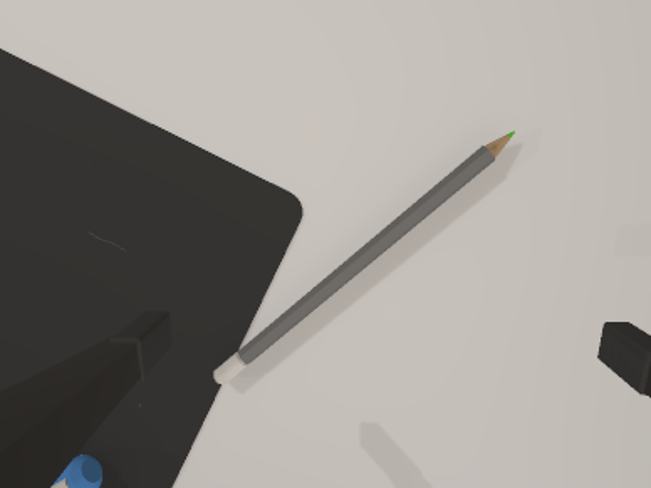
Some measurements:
> Range to the spot at (522, 223) in mm? A rough figure will do.
Approx. 166 mm
> depth from camera for the pencil at pixel (363, 259)
Report lengths in mm. A rough figure will do.
Approx. 164 mm
> Can you tell how far the spot at (188, 295) is from the camera in mm? A rough figure will do.
Approx. 176 mm
> The pencil at pixel (363, 259) is how far from the spot at (411, 156) in mm? A rough figure will do.
Approx. 41 mm
> How far off is the spot at (178, 347) from whoever took this picture in mm? A rough figure will do.
Approx. 180 mm
> is the camera less than 100 mm away from the spot at (281, 342)
True or false?
False
> Depth of the spot at (210, 244) from the viewer in mm? A rough figure will do.
Approx. 171 mm
> How far away does the spot at (411, 156) sit from the point where this was shot in mm? A rough figure will do.
Approx. 162 mm
